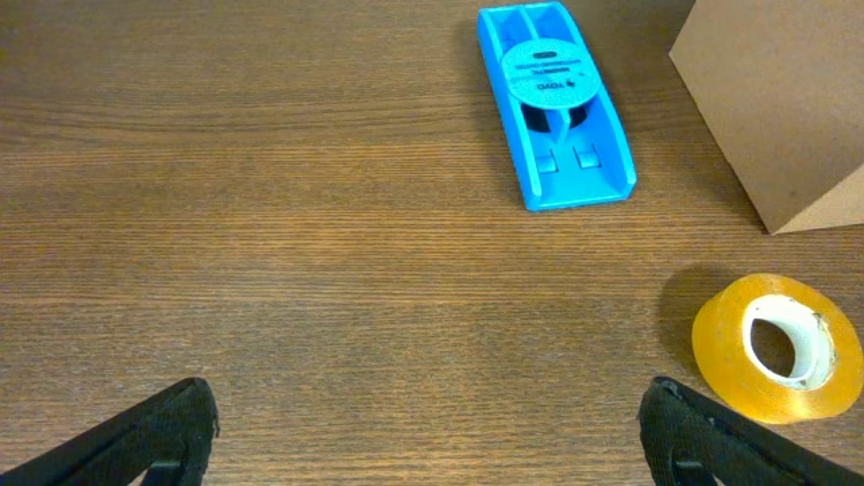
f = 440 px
- When the box located at (766, 54) is dragged toward the photo's centre, which side of it trails, right or left?
= right
- From the wrist camera's view, on which side of the gripper, right or left, could another object sit without sharing the yellow tape roll's side?
= left
- If this photo were flipped top to bottom, which half would the yellow tape roll appear in, left or right?
= right
- Suppose a camera move to centre the box located at (766, 54) is too large. Which side of centre will the box located at (766, 54) end up on, left or right?
= left
